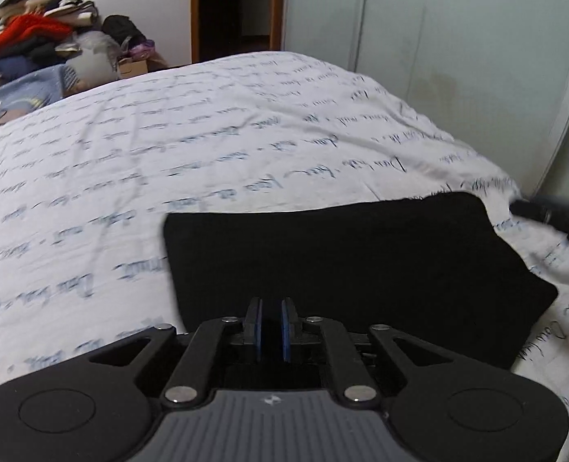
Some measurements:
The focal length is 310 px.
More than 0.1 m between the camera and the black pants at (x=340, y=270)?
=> Yes.
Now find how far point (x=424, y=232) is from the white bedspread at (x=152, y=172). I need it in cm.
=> 29.1 cm or so.
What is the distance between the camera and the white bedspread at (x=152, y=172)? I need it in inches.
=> About 12.6 in.
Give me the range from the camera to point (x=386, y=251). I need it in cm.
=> 24.3 cm or so.
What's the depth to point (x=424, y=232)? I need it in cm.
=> Maybe 26.1 cm.
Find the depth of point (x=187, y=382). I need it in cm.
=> Maybe 6.3 cm.
